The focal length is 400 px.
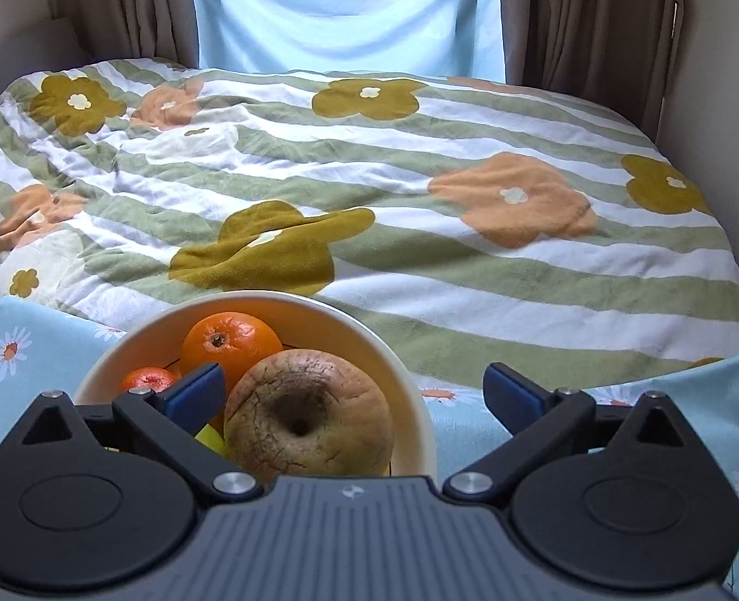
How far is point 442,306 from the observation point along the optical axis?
0.494 m

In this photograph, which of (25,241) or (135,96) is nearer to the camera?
(25,241)

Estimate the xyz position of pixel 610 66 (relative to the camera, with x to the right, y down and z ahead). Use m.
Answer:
(0.762, -0.700, 0.923)

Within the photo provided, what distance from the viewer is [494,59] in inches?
45.29

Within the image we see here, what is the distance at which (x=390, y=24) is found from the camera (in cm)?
111.7

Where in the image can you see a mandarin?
(147,379)

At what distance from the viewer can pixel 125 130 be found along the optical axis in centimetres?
86.4

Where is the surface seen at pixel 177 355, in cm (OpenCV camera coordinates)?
(-11.5, 3.5, 22.2)

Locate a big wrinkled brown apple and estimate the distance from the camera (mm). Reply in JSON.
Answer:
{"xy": [309, 420], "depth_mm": 149}

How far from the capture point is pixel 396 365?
198 millimetres

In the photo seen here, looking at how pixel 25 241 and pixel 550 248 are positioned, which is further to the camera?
pixel 25 241

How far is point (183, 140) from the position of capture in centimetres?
80.7

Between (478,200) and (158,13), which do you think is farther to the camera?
(158,13)

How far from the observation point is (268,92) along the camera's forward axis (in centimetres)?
89.7

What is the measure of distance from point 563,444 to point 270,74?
46.05 inches

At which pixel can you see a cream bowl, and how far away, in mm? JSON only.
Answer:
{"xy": [293, 298], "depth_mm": 227}

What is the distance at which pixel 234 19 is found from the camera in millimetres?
1151

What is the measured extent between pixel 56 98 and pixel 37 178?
0.969 ft

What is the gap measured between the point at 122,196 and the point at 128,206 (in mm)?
59

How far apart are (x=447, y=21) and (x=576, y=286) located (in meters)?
1.075
